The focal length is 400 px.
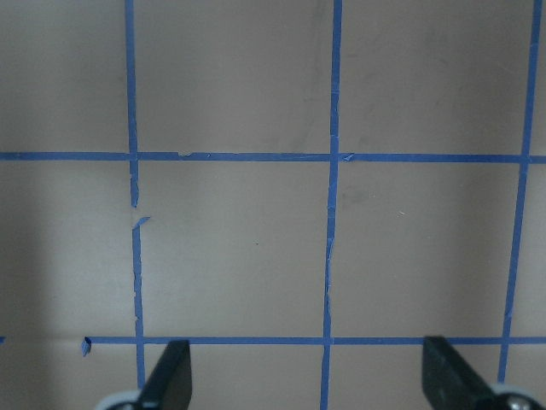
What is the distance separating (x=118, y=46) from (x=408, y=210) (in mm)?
399

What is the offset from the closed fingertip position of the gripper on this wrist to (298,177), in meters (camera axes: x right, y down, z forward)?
(0.017, -0.093, 0.325)

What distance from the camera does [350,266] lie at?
503 mm

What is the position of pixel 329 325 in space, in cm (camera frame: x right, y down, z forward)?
(7.2, 15.5, 51.4)

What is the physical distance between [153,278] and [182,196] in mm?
111

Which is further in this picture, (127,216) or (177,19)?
(127,216)

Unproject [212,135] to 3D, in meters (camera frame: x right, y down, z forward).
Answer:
(-0.075, -0.085, 0.476)

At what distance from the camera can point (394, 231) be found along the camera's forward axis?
49.7cm

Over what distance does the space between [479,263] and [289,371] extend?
282 millimetres

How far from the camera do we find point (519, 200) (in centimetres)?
49.3

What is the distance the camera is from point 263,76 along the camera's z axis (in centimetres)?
46.7

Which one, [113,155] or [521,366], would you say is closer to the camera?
[113,155]

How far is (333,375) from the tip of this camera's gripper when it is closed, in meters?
0.405

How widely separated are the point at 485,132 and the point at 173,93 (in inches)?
14.91

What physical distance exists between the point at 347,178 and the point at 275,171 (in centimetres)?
9.0

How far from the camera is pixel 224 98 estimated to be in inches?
18.52

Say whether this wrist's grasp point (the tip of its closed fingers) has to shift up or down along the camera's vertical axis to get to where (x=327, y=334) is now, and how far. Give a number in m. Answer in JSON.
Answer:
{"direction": "down", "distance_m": 0.109}

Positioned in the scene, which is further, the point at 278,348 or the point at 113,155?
the point at 278,348

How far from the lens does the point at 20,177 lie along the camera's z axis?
481 mm

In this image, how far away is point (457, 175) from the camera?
1.599 feet

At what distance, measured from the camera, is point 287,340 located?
51.6 centimetres

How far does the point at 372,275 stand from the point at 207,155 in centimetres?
25.5

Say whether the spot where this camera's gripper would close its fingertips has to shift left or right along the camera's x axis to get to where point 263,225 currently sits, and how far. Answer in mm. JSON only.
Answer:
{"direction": "left", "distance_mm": 26}

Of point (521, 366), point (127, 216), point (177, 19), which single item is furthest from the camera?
point (521, 366)

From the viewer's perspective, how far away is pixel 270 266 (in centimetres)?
50.1

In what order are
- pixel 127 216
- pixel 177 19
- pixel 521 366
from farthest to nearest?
pixel 521 366
pixel 127 216
pixel 177 19

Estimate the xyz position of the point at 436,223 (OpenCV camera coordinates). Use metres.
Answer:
(0.203, 0.021, 0.496)
